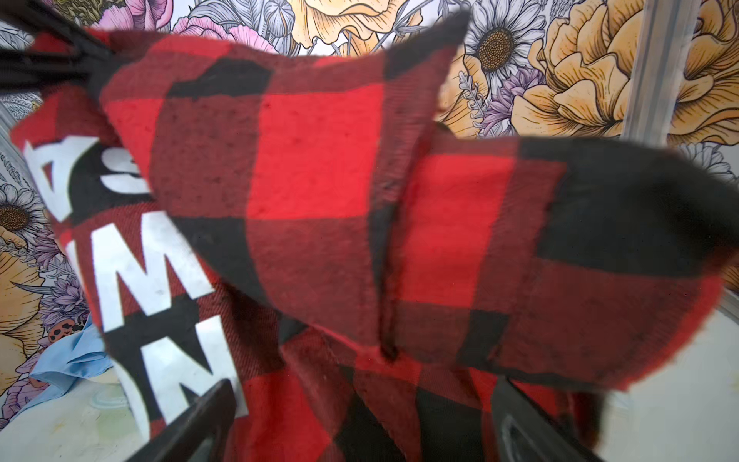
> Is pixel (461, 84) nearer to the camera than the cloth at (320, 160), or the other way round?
Weighing the cloth at (320, 160) against pixel (461, 84) for camera distance, the nearer is the cloth at (320, 160).
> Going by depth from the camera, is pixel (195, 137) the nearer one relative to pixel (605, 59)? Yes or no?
yes
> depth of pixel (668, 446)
From the viewpoint of this photo, pixel (668, 446) is 0.216 m away.
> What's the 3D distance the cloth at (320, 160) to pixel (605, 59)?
Pixel (605, 59) lies at a distance from the cloth at (320, 160) of about 0.557 m.
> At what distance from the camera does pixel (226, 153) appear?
The distance between the lens and pixel (226, 153) is 0.082 m.
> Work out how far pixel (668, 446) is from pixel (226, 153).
The estimated distance from pixel (226, 153) to pixel (668, 446) is 0.378 m.
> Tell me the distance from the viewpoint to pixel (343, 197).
Measured from the camera, pixel (343, 197) is 0.073 m away.
